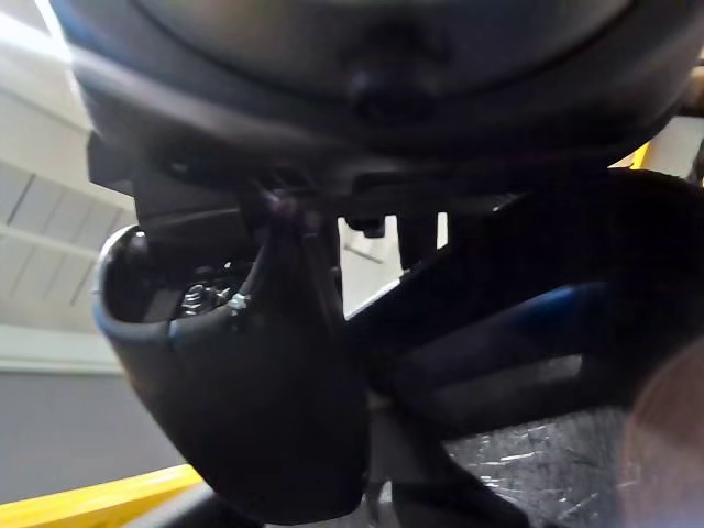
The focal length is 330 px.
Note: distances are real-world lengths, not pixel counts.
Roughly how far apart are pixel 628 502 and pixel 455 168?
95mm

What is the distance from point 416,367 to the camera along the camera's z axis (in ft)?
0.280

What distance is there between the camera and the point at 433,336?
8.5 centimetres

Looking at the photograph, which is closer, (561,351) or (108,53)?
(108,53)

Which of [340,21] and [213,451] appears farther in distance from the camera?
[213,451]

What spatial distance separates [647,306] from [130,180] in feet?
0.378

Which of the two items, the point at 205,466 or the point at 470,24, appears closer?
the point at 470,24

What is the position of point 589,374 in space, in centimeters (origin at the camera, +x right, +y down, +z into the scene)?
(5.7, 2.6, 8.3)

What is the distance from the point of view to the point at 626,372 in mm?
81

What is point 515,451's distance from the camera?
3.36 inches

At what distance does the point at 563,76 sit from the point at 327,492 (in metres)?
0.088

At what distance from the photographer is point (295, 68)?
4.7cm

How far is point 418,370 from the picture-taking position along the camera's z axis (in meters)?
0.085

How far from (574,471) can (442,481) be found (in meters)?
0.033

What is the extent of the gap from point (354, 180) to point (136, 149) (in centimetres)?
3.8

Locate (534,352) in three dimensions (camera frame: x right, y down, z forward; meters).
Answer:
(0.044, 0.021, 0.084)

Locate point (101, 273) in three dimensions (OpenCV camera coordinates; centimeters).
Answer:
(-4.7, 0.1, 6.1)

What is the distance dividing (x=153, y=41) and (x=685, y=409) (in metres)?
0.127

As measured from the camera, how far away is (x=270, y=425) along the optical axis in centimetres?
6.3

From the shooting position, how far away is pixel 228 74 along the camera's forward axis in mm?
48

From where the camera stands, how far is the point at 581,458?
83mm
